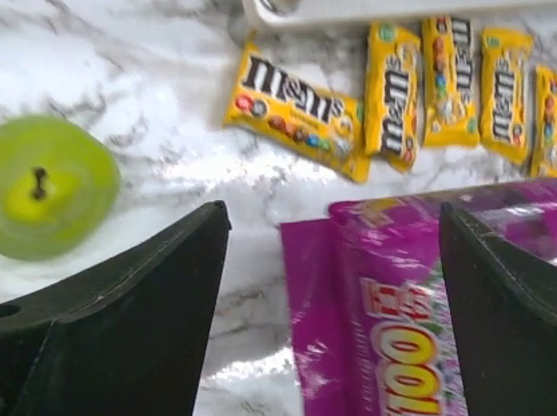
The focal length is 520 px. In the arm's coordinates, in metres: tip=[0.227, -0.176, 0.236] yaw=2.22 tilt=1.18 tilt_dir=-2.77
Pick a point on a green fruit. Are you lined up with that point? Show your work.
Green fruit: pixel (39, 184)
Spot straight below the gripper: (151, 246)
Offset right in the image ≈ -0.068 m
Offset up in the image ≈ 0.021 m
Image right, in the arm's axes = (cos(yaw), sin(yaw)) = (cos(2.22), sin(2.22)) = (-0.605, 0.797)
Image up, in the arm's axes = (-sin(yaw), cos(yaw)) = (-0.797, -0.605)
Move = offset right × image right + offset up × image up = -0.068 × (-0.605, 0.797) + 0.021 × (-0.797, -0.605) = (0.024, -0.067) m
New position = tip + move = (0.227, -0.176) + (0.024, -0.067) = (0.251, -0.243) m
Length of the move = √(0.024² + (-0.067)²) = 0.071 m
Lined up (within 0.02 m)? 0.071 ≥ 0.02, so no
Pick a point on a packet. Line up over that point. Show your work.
Packet: pixel (315, 122)
Spot straight below the gripper: (151, 246)
Offset right in the image ≈ 0.103 m
Offset up in the image ≈ 0.091 m
Image right, in the arm's axes = (cos(yaw), sin(yaw)) = (cos(2.22), sin(2.22)) = (-0.605, 0.797)
Image up, in the arm's axes = (-sin(yaw), cos(yaw)) = (-0.797, -0.605)
Move = offset right × image right + offset up × image up = 0.103 × (-0.605, 0.797) + 0.091 × (-0.797, -0.605) = (-0.135, 0.027) m
New position = tip + move = (0.227, -0.176) + (-0.135, 0.027) = (0.092, -0.149) m
Length of the move = √((-0.135)² + 0.027²) = 0.138 m
Lined up already (within 0.02 m)? 0.138 ≥ 0.02, so no
